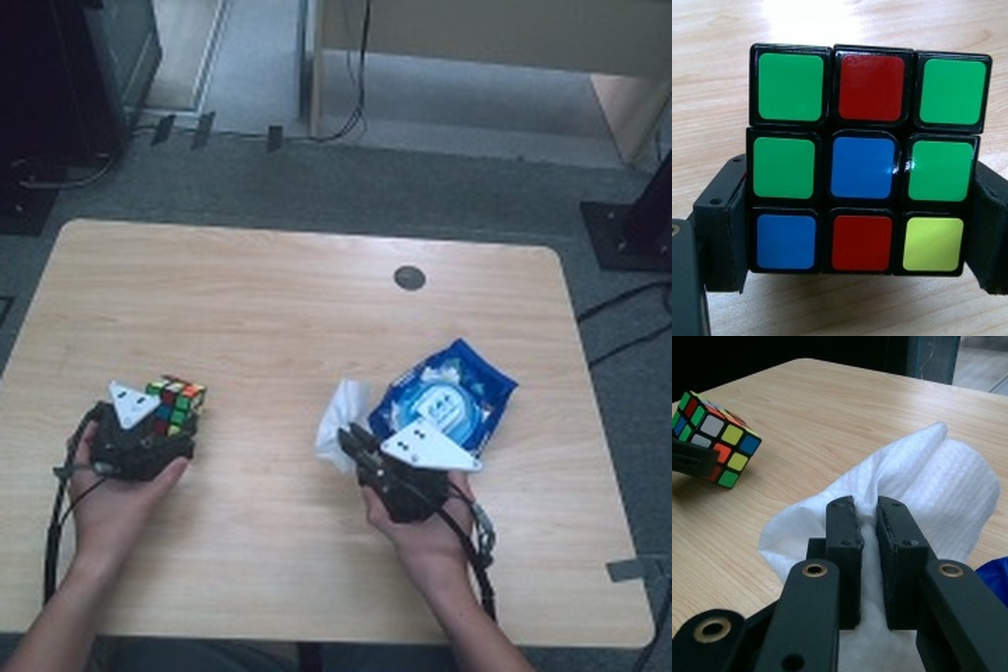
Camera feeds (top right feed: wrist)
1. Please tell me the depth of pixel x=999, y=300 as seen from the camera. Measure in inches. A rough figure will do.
5in
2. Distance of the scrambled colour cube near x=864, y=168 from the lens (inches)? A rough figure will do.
3in
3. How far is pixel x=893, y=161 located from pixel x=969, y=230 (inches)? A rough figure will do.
1in
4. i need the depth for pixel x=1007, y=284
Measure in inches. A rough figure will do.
3in
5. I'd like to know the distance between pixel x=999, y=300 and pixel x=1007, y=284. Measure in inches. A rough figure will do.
2in
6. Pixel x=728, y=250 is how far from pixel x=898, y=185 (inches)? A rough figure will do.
2in
